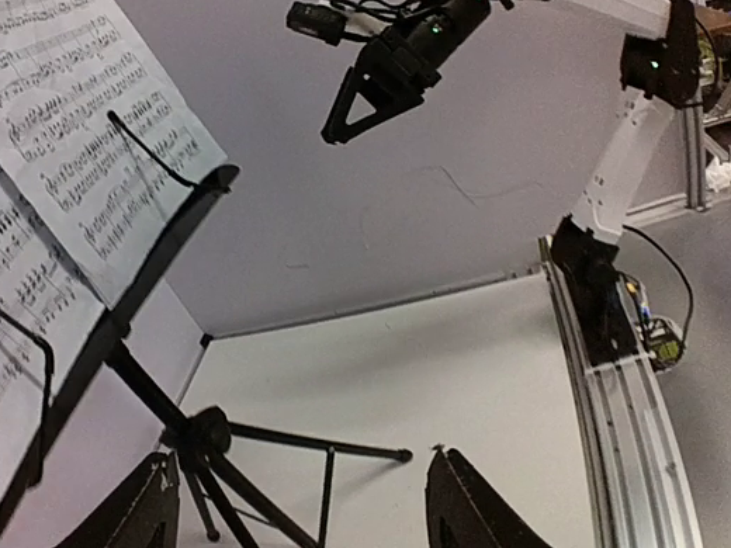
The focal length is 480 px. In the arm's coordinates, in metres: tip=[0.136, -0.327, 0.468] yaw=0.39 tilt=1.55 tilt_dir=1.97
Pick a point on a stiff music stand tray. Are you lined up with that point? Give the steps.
Stiff music stand tray: at (200, 439)
Where the gripper would land, going straight down: below the picture
Gap right in the picture ≈ -0.178 m
Gap up in the picture ≈ 0.192 m
Picture right, in the arm's axes = (cos(yaw), sin(yaw)) = (cos(0.39), sin(0.39)) = (0.925, 0.380)
Picture up, in the arm's axes = (-sin(yaw), cos(yaw)) = (-0.380, 0.925)
Move = gap right · picture right + gap up · picture up = -0.178 · (0.925, 0.380) + 0.192 · (-0.380, 0.925) = (-0.238, 0.110) m
New position = tip + move = (0.136, -0.327) + (-0.238, 0.110) = (-0.102, -0.217) m
Distance to move = √((-0.238)² + 0.110²) = 0.262 m
Lined up (within 0.02 m)? 0.262 ≥ 0.02, so no
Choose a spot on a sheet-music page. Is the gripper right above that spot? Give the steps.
Sheet-music page: at (44, 55)
Where the gripper would land, going straight down: below the picture
Gap right in the picture ≈ -0.139 m
Gap up in the picture ≈ 0.264 m
Picture right, in the arm's axes = (cos(yaw), sin(yaw)) = (cos(0.39), sin(0.39)) = (0.925, 0.380)
Picture up, in the arm's axes = (-sin(yaw), cos(yaw)) = (-0.380, 0.925)
Move = gap right · picture right + gap up · picture up = -0.139 · (0.925, 0.380) + 0.264 · (-0.380, 0.925) = (-0.229, 0.191) m
New position = tip + move = (0.136, -0.327) + (-0.229, 0.191) = (-0.093, -0.136) m
Distance to move = √((-0.229)² + 0.191²) = 0.298 m
Lined up (within 0.02 m)? 0.298 ≥ 0.02, so no
